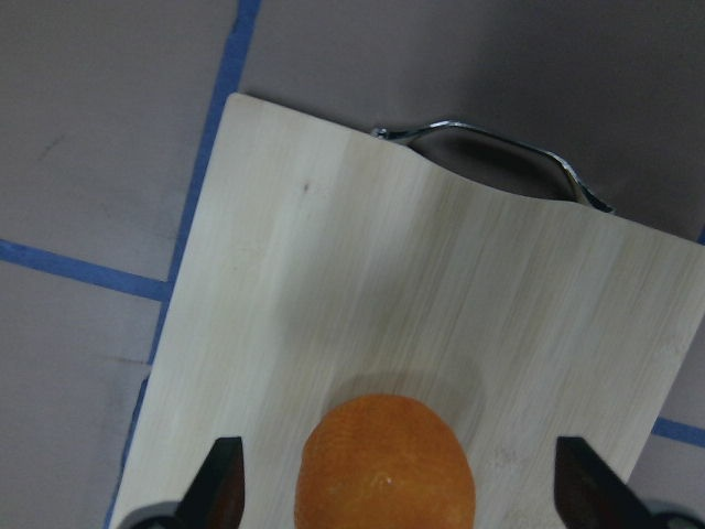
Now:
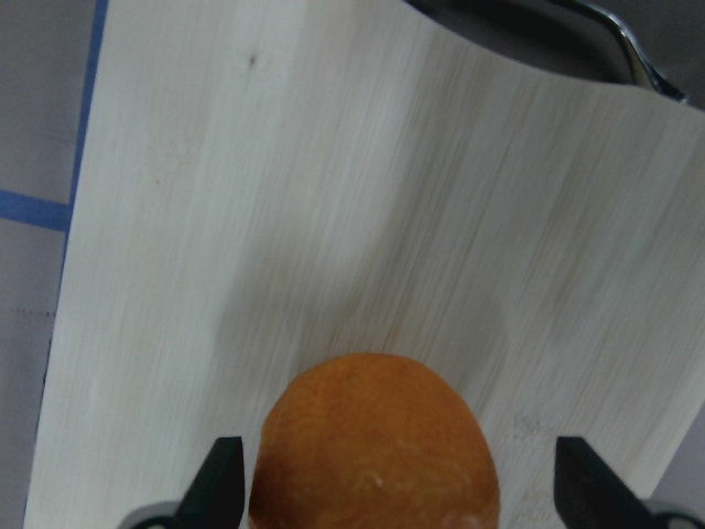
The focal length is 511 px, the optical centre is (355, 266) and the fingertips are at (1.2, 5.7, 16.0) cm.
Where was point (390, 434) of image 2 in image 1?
[397, 448]
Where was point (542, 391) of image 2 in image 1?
[516, 427]
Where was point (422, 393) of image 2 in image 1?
[420, 422]
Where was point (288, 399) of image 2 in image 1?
[323, 426]
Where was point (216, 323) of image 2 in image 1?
[269, 371]
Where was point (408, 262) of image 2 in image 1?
[411, 327]
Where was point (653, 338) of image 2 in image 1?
[601, 387]
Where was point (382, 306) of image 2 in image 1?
[393, 359]
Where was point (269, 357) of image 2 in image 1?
[307, 397]
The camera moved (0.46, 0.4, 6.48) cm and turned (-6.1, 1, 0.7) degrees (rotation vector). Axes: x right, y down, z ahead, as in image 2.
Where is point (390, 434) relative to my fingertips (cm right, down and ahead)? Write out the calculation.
Same point in image 1: (397, 448)
Lens distortion: small
With the camera's turn undone = (397, 448) rotated by (6.1, -1, -0.7) degrees = (389, 388)
Shift in y = 388 − 434 = -46 px
Pixels from centre = 388 − 266 = 122 px
Depth = (focal length × move down − pixels from centre × move ahead) / shift = (511 × 0.4 − 122 × 6.48) / (-46) = (204.4 − 790.56) / (-46) = -586.16 / (-46) = 12.7 cm
Right of the camera = (x − centre x) × depth / focal length = (390 − 355) × 12.7 / 511 = 0.9 cm
Down from the camera = (y − centre y) × depth / focal length = (434 − 266) × 12.7 / 511 = 4.2 cm
From the fingertips = (right, down, depth) − fingertips = (0.9, 4.2, 12.7) − (1.2, 5.7, 16.0) = (-0.3, -1.5, -3.3) cm
Between the fingers? no
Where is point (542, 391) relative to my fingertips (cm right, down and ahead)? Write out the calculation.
Same point in image 1: (516, 427)
Lens distortion: small
With the camera's turn undone = (516, 427) rotated by (6.1, -1, -0.7) degrees = (504, 366)
Shift in x = 504 − 542 = -38 px
Pixels from centre = 504 − 355 = 149 px
Depth = (focal length × move right − pixels from centre × move ahead) / shift = (511 × 0.46 − 149 × 6.48) / (-38) = (235.06 − 965.52) / (-38) = -730.46 / (-38) = 19.2 cm
Right of the camera = (x − centre x) × depth / focal length = (542 − 355) × 19.2 / 511 = 7.0 cm
Down from the camera = (y − centre y) × depth / focal length = (391 − 266) × 19.2 / 511 = 4.7 cm
From the fingertips = (right, down, depth) − fingertips = (7.0, 4.7, 19.2) − (1.2, 5.7, 16.0) = (5.8, -1.0, 3.2) cm
Between the fingers? no
